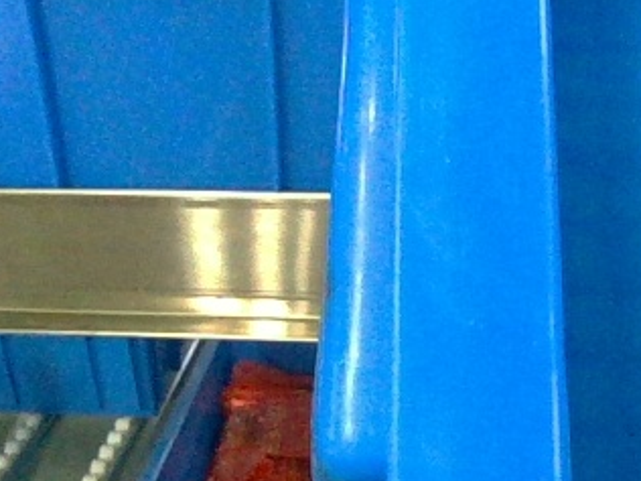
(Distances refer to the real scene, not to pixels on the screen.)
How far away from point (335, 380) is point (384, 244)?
13 millimetres

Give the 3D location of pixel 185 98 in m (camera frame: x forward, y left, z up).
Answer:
(0.493, 0.077, 0.081)

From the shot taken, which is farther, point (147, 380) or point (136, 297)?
point (147, 380)

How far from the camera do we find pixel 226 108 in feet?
1.612

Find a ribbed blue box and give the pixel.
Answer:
(100, 43)

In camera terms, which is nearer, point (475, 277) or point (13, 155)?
point (475, 277)

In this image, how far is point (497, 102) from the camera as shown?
0.252ft

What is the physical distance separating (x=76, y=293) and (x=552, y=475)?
1.558 ft

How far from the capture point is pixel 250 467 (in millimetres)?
1013

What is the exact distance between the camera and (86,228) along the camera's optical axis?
491 mm

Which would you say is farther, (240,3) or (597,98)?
(240,3)

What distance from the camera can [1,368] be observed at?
126.8cm

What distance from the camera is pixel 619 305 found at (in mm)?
226

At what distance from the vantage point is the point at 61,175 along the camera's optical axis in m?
0.519

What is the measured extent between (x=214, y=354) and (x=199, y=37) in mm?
690

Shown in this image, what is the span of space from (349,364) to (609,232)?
0.593ft

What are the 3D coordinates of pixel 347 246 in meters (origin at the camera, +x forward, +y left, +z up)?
(0.077, -0.003, -0.001)

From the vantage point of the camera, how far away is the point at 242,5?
46.4 cm
